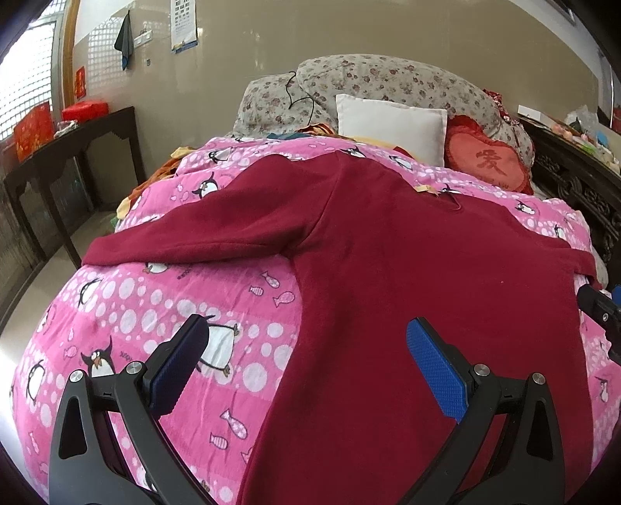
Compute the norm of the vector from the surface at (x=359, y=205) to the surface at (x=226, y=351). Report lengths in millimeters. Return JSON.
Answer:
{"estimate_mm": 198}
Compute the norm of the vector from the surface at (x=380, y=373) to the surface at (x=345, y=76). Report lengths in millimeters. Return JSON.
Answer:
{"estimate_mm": 943}
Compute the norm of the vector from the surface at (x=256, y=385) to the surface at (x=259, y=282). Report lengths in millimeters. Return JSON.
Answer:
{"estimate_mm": 99}
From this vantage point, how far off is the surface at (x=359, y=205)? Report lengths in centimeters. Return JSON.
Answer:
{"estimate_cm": 25.5}
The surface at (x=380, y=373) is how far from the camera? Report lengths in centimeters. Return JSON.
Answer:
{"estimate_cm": 16.2}
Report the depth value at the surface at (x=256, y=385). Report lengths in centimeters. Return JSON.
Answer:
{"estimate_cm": 16.1}
